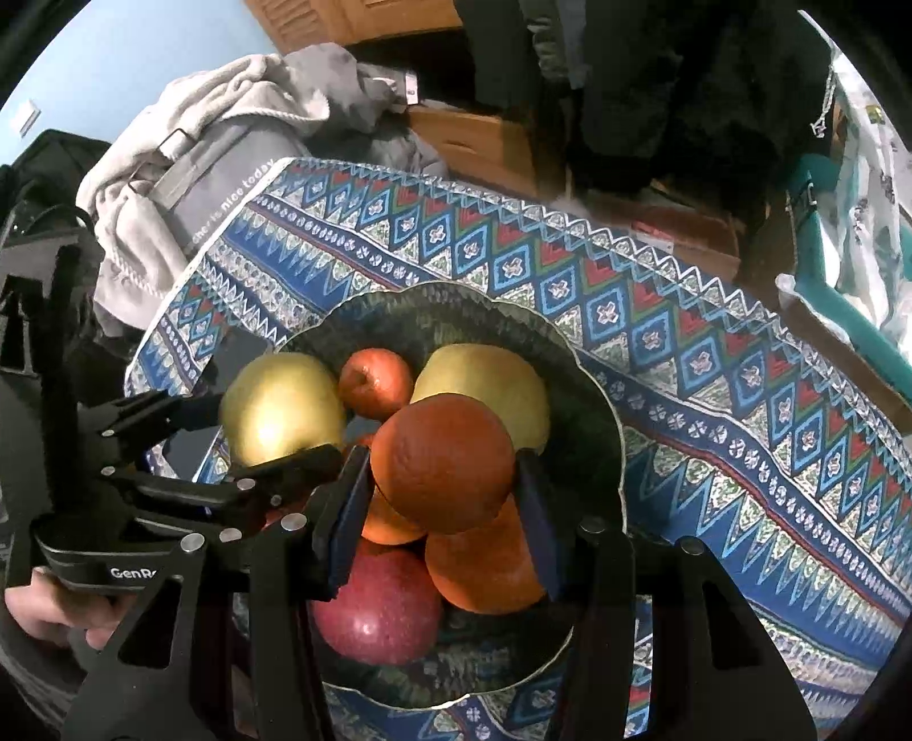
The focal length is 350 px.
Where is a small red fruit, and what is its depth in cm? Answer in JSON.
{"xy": [377, 383], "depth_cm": 20.4}
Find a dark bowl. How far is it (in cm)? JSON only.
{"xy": [593, 411], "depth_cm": 15.1}
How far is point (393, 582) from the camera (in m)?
0.139
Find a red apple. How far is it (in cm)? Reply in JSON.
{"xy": [377, 613], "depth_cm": 12.8}
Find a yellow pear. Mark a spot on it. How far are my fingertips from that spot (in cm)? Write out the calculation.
Where the fingertips would meet: pixel (444, 465), depth ≈ 12.9 cm
Yellow pear: pixel (485, 382), depth ≈ 16.0 cm
Ahead = object depth - fingertip depth = 16.0 - 12.9 = 3.1 cm
Right of the fingertips ≈ 1.9 cm
Down from the fingertips ≈ -3.0 cm
Total distance = √(ahead² + right² + down²) = √(3.1² + 1.9² + (-3.0)²) = 4.7 cm
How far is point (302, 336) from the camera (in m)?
0.230
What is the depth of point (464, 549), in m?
0.138
